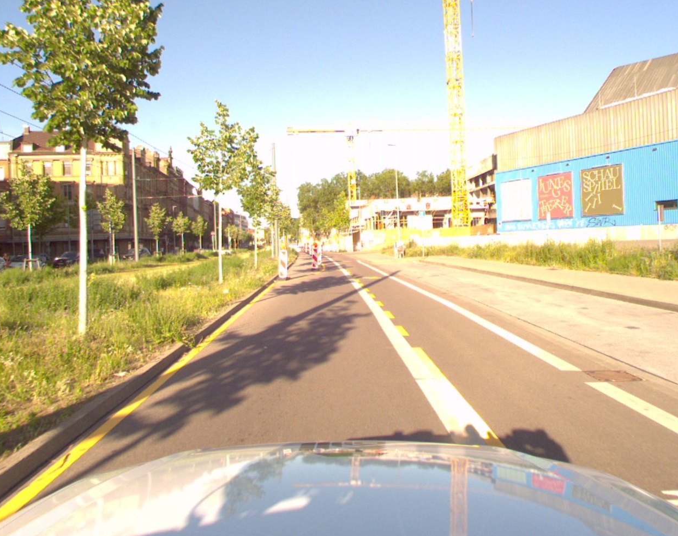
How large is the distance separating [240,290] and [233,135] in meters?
6.20

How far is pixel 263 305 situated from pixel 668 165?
138ft

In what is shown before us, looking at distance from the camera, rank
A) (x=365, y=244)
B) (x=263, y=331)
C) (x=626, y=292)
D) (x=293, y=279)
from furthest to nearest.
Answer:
1. (x=365, y=244)
2. (x=293, y=279)
3. (x=626, y=292)
4. (x=263, y=331)

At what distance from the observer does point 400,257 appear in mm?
41087

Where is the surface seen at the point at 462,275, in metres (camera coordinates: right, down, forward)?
(5.07, 0.26, 21.85)

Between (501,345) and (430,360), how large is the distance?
1.43m

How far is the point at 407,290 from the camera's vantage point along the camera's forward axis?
16592mm

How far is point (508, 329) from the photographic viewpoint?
9.07 metres

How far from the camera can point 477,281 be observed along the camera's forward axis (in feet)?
60.5

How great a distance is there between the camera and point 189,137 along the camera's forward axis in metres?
17.7

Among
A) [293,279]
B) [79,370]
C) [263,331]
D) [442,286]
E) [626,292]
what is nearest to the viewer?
[79,370]

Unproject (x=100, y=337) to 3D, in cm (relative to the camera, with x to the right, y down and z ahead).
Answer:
(-325, 92, 722)

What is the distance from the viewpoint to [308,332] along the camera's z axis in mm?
9053

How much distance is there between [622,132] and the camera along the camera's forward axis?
219 feet

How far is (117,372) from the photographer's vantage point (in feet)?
19.6

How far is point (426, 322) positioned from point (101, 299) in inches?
260

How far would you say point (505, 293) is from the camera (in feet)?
47.3

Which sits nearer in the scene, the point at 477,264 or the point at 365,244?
the point at 477,264

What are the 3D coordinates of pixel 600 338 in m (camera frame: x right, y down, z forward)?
(3.94, 1.04, 8.09)

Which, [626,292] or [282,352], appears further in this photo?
[626,292]

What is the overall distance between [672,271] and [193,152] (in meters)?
14.8

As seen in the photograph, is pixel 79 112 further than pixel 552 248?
No

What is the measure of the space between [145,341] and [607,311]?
8.49m
